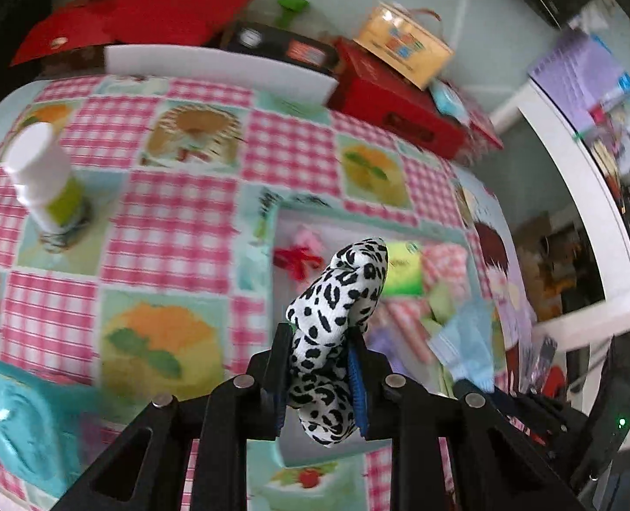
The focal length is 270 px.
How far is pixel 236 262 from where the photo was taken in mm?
233

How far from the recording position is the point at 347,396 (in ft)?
0.32

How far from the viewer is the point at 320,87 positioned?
382mm

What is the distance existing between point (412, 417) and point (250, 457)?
185 mm

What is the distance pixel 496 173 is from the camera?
998 millimetres

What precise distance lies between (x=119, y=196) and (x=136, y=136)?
8.3 cm

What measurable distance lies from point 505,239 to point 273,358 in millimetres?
575

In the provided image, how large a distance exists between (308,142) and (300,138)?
0.43 inches

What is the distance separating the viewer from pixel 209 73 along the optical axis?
0.32m

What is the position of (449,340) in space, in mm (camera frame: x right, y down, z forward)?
(96, 60, 167)

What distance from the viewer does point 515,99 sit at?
0.55m

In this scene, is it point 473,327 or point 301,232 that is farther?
point 301,232

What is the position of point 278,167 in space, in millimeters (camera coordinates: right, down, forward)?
(-42, -102, 293)

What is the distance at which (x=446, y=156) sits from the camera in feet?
1.89

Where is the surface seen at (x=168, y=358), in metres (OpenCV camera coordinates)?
(-0.117, 0.081, 0.178)

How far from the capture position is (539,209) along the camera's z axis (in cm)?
122.7

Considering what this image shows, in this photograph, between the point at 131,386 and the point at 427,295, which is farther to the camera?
the point at 427,295

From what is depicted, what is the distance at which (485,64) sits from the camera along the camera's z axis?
0.53m

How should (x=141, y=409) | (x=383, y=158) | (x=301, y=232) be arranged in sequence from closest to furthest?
(x=141, y=409)
(x=301, y=232)
(x=383, y=158)

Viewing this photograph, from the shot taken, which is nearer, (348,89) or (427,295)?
(427,295)

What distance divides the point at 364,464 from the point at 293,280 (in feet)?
0.65

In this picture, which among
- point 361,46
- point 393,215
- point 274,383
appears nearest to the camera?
point 274,383

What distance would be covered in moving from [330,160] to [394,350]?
0.795 ft
